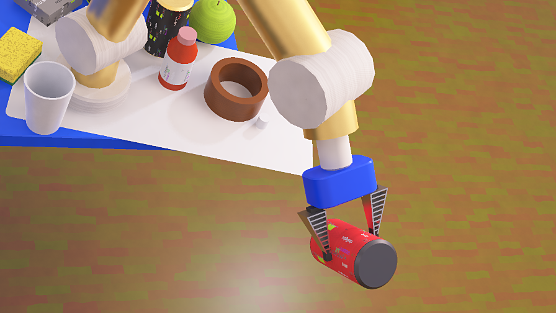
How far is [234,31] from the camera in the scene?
2.554 meters

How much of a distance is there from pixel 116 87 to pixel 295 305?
0.946 metres

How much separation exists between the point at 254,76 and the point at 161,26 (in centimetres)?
17.9

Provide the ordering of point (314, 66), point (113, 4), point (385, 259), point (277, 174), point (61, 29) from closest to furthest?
point (314, 66)
point (385, 259)
point (113, 4)
point (61, 29)
point (277, 174)

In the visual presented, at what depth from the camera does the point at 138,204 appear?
81.76 inches

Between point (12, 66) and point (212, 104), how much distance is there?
32.3 centimetres

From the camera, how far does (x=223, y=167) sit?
223.1 cm

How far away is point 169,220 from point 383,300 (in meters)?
0.597

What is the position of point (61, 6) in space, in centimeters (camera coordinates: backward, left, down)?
(-136.6, 36.2, -25.0)

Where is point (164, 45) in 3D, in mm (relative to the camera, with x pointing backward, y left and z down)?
(-1379, 191, -188)

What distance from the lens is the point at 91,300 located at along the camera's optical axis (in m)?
1.886

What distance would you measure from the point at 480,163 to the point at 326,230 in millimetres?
1615

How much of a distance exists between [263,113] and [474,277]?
1151 millimetres

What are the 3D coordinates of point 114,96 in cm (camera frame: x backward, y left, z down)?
(-128.3, 25.7, -9.4)

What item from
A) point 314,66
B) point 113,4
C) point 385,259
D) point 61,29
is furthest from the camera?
point 61,29

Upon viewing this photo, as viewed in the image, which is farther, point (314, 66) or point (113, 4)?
point (113, 4)

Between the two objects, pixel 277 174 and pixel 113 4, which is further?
pixel 277 174

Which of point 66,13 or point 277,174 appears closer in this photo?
point 66,13

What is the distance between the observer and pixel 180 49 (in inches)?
51.49

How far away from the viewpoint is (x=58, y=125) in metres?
1.238

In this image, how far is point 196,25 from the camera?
1.416 meters

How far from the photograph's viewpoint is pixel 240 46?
2523mm

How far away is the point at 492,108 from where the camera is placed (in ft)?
8.980
